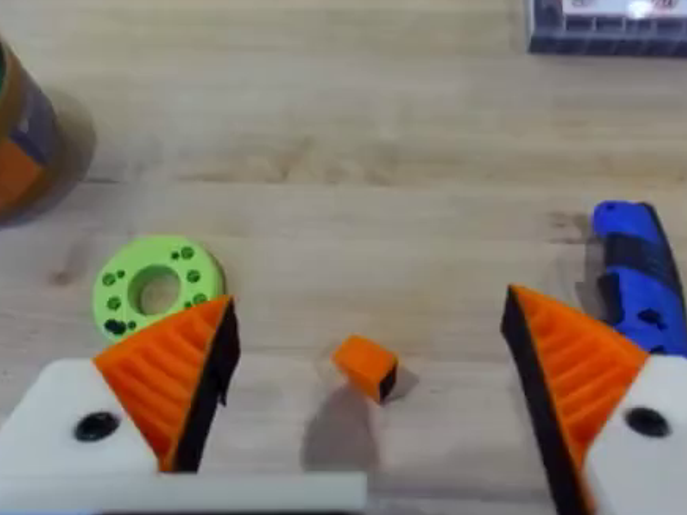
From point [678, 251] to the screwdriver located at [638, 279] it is 6.9 cm.
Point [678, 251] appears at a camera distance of 41.9 cm.
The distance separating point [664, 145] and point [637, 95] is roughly 5.1 cm.
